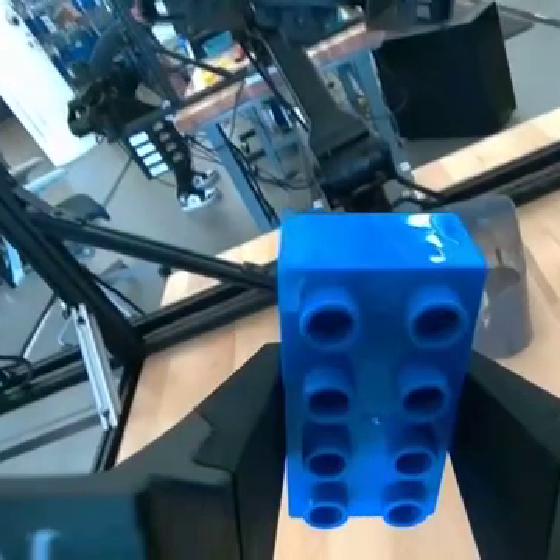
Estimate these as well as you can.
A grasp on the blue brick at (381, 273) requires a jaw opening of about 3.0 cm.
distance from the grey translucent bin at (503, 335) to the blue brick at (381, 273) is roughly 36.7 cm
